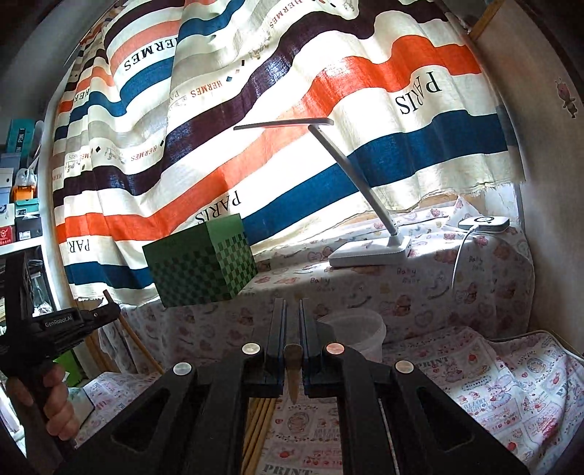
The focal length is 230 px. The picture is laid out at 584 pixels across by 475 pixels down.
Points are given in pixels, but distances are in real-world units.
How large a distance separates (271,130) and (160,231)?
32.9 centimetres

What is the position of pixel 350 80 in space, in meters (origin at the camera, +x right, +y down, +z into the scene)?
(0.086, -0.240, 0.252)

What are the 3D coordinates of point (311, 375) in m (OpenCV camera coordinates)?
(0.006, 0.043, 0.066)

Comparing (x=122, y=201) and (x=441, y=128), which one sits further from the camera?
(x=122, y=201)

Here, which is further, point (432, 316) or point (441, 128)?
point (432, 316)

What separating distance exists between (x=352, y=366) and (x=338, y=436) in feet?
0.710

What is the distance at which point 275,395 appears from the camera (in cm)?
6.3

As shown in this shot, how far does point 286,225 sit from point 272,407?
13.15 inches

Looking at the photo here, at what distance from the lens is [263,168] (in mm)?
445

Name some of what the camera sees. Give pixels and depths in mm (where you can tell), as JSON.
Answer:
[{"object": "tapered wooden utensil", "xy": [293, 369]}, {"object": "translucent cup", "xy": [360, 329], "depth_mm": 290}]

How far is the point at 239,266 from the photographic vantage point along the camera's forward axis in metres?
0.401

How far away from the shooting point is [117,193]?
0.397 m

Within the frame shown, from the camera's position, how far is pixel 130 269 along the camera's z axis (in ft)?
1.504

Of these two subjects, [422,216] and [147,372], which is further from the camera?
[147,372]

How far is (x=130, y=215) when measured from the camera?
41.2 cm

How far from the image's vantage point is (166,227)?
443 mm

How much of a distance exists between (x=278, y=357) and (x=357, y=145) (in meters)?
0.317

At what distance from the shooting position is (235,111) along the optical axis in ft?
1.424
